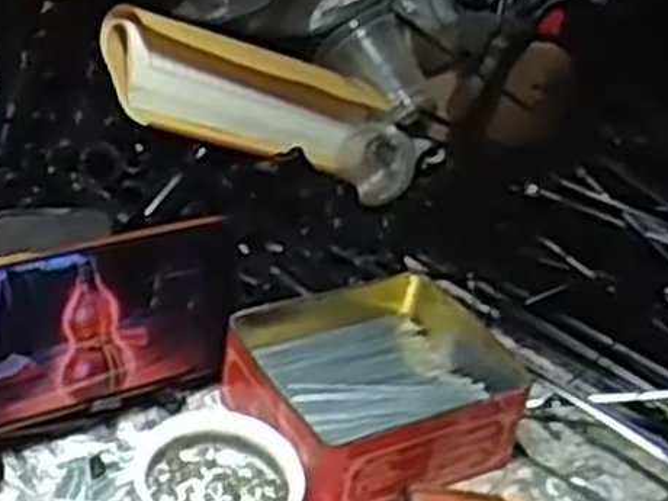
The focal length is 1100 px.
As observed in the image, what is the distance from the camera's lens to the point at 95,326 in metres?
0.51

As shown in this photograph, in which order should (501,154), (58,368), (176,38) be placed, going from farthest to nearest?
(501,154) > (176,38) > (58,368)

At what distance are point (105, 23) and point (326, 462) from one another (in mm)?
311

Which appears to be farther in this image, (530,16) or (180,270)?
(530,16)

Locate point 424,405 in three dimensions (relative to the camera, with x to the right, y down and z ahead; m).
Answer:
(0.042, 0.074, 0.537)

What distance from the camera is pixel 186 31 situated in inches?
26.24

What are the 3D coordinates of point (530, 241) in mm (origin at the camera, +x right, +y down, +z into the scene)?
(113, -5, 661)

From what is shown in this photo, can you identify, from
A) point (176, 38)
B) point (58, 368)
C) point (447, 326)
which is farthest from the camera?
point (176, 38)

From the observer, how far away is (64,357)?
502 mm

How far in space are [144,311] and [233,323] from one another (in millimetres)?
45

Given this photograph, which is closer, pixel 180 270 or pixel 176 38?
pixel 180 270

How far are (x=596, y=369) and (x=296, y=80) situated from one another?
0.855 ft

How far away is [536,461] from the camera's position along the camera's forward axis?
1.858ft

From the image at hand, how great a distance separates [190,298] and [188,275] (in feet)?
0.04

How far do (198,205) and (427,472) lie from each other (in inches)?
7.56

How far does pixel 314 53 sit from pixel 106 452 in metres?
0.40

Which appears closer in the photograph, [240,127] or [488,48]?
[240,127]

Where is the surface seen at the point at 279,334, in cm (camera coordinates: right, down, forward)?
(-2.8, 4.3, 57.1)

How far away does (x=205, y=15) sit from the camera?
2.386ft

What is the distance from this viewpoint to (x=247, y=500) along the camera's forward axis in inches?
19.36

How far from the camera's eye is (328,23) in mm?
798

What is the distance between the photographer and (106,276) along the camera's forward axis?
1.675ft

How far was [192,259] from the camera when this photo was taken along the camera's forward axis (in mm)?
542
